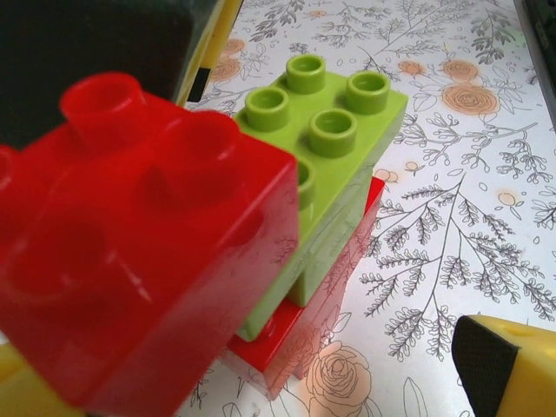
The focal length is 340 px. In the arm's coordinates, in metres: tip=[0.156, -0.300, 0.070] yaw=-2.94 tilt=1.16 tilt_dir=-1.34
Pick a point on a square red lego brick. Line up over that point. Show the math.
Square red lego brick: at (151, 230)
Spot straight below the gripper: (287, 332)
Gap right in the picture ≈ -0.012 m
Gap up in the picture ≈ -0.012 m (measured parallel to the ground, though from here the point appears above the landing spot)
Picture right, in the arm's axes = (cos(yaw), sin(yaw)) = (cos(-2.94), sin(-2.94)) = (-0.980, -0.200)
Picture up, in the arm's axes = (-sin(yaw), cos(yaw)) = (0.200, -0.980)
Move = gap right * picture right + gap up * picture up = -0.012 * (-0.980, -0.200) + (-0.012) * (0.200, -0.980) = (0.009, 0.014) m
New position = tip + move = (0.156, -0.300) + (0.009, 0.014) = (0.165, -0.286) m
Length of the move = sqrt(0.009^2 + 0.014^2) = 0.017 m
Lined up to begin with (within 0.02 m)? 0.017 < 0.02, so yes
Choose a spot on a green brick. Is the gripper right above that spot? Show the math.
Green brick: at (334, 121)
Spot straight below the gripper: (287, 332)
Gap right in the picture ≈ 0.013 m
Gap up in the picture ≈ 0.025 m
Picture right, in the arm's axes = (cos(yaw), sin(yaw)) = (cos(-2.94), sin(-2.94)) = (-0.980, -0.200)
Picture up, in the arm's axes = (-sin(yaw), cos(yaw)) = (0.200, -0.980)
Move = gap right * picture right + gap up * picture up = 0.013 * (-0.980, -0.200) + 0.025 * (0.200, -0.980) = (-0.008, -0.027) m
New position = tip + move = (0.156, -0.300) + (-0.008, -0.027) = (0.148, -0.327) m
Length of the move = sqrt((-0.008)^2 + (-0.027)^2) = 0.028 m
Lined up (within 0.02 m)? 0.028 >= 0.02, so no
